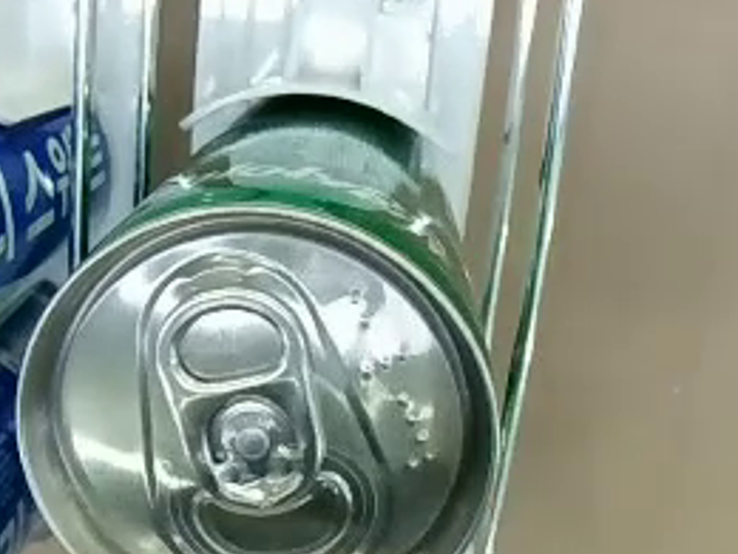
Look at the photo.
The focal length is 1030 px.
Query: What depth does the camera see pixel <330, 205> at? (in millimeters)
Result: 107 mm
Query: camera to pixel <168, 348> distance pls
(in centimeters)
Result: 10.3 cm
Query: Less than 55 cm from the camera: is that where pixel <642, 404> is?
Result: yes
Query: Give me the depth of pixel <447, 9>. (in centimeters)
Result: 22.3 cm
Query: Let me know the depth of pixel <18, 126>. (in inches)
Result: 7.2 in
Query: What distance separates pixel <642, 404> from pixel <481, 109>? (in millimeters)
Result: 86 mm
